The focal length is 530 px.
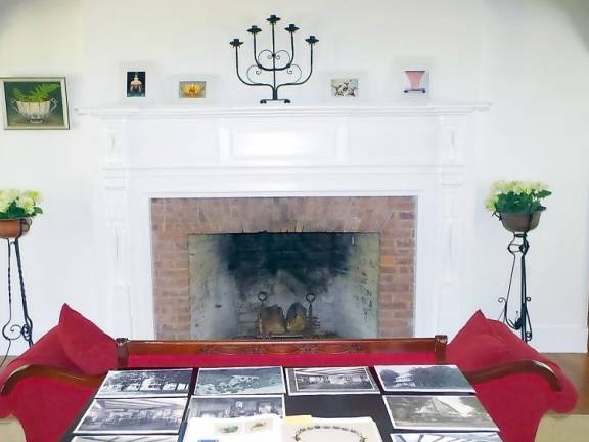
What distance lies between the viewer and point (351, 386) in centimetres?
169

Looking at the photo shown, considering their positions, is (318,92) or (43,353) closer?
(43,353)

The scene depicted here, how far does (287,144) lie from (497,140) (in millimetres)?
1391

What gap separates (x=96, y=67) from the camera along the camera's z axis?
10.7 feet

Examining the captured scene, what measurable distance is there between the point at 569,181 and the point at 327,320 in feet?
6.24

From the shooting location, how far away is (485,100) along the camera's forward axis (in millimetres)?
3471

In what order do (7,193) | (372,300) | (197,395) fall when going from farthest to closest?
1. (372,300)
2. (7,193)
3. (197,395)

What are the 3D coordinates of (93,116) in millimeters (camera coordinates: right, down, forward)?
(-1249, -652, 3231)

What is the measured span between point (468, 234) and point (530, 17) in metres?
1.44

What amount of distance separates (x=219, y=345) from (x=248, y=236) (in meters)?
1.52

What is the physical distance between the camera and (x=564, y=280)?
3.70 m

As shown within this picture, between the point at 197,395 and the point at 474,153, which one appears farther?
the point at 474,153

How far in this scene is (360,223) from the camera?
3482 mm

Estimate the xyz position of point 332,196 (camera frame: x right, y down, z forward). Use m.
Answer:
(0.25, -0.15, 3.42)

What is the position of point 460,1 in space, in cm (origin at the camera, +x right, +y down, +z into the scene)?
(102, -135, 331)

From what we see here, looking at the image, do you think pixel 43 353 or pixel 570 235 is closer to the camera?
pixel 43 353

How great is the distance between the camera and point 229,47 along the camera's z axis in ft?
10.9

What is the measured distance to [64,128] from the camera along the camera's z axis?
3.40m

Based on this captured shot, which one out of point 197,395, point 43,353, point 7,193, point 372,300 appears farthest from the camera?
point 372,300

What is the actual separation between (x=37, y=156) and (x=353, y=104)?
6.85ft

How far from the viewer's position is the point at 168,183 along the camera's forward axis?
332 cm

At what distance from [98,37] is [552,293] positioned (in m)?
3.43

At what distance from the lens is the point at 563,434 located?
2722 mm
